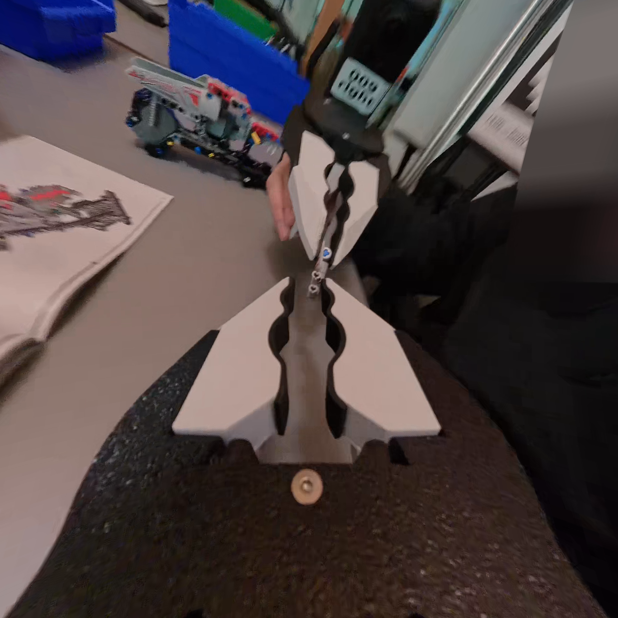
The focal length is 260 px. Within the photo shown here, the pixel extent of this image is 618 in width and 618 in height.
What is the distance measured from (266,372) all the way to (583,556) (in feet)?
1.035

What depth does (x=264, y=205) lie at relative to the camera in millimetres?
354

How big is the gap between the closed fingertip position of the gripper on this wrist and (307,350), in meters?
0.093

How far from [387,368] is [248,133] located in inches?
14.51

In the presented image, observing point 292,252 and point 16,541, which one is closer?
point 16,541

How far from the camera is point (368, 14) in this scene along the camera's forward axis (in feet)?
0.536

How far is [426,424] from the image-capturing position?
0.215ft

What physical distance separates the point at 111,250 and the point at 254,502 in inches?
8.83

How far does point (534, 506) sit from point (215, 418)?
7.1 centimetres

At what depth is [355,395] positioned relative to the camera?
7.2 centimetres

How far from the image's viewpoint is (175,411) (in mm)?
68

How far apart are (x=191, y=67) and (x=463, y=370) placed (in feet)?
2.392

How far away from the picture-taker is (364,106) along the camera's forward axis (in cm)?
21.9

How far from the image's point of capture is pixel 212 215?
0.290m

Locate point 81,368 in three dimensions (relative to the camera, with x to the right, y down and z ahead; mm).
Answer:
(-131, 34, 149)

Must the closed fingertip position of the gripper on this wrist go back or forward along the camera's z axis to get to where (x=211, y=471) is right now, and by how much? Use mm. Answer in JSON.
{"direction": "back", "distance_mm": 100}

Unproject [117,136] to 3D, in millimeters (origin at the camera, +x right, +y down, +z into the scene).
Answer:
(-223, -202, 303)

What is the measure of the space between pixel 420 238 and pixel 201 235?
0.950 feet

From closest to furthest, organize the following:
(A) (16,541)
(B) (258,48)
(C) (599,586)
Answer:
(A) (16,541)
(C) (599,586)
(B) (258,48)

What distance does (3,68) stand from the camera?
287 mm

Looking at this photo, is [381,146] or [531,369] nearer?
[381,146]

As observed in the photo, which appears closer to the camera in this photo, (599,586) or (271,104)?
(599,586)

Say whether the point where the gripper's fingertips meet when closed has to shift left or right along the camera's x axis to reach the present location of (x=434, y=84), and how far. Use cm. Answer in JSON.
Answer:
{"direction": "right", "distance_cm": 153.1}

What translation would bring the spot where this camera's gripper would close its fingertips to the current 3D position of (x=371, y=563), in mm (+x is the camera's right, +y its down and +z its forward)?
(10, 55, -112)

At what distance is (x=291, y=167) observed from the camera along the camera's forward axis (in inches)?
6.74

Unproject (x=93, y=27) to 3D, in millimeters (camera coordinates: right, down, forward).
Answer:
(-320, -418, 385)

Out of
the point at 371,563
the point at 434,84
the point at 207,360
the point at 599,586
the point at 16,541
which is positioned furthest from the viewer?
the point at 434,84
